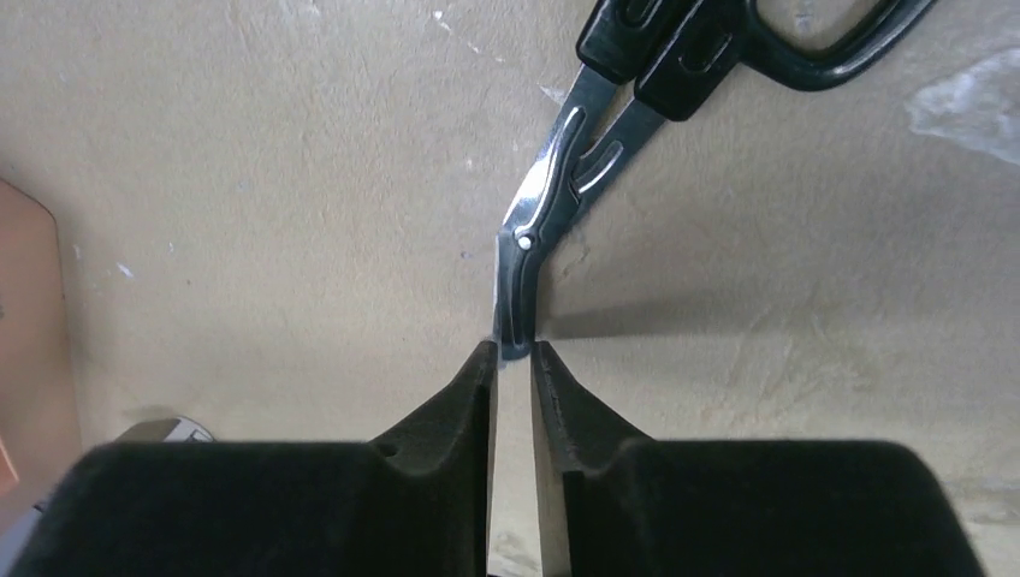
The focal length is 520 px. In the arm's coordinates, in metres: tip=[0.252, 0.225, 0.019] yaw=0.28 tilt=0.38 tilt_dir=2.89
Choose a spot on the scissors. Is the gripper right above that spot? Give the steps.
Scissors: pixel (668, 45)
Where the gripper would land: (524, 328)
Offset right in the picture ≈ 0.028 m
Offset up in the picture ≈ 0.083 m
Picture right, in the arm's axes = (cos(yaw), sin(yaw)) = (cos(0.28), sin(0.28)) = (0.961, 0.276)
Picture up, in the arm's axes = (-sin(yaw), cos(yaw)) = (-0.276, 0.961)
Move = offset right × picture right + offset up × picture up = 0.028 × (0.961, 0.276) + 0.083 × (-0.276, 0.961) = (0.004, 0.087) m
Target = tip + move = (0.252, 0.225) + (0.004, 0.087) = (0.256, 0.312) m
Distance to move = √(0.004² + 0.087²) = 0.087 m
Lined up (within 0.02 m)? 0.087 ≥ 0.02, so no
